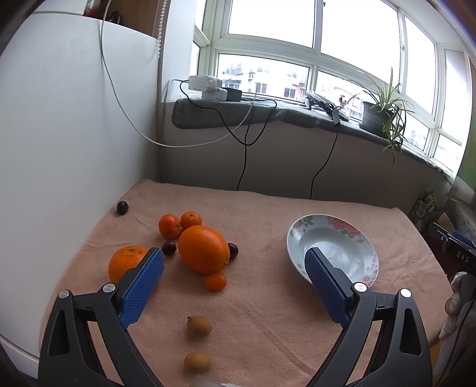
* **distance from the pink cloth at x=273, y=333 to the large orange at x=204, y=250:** 0.139 m.
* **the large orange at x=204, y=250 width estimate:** 0.074 m.
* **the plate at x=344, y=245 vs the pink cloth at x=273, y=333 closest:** The pink cloth.
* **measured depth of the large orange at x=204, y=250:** 0.224 m.
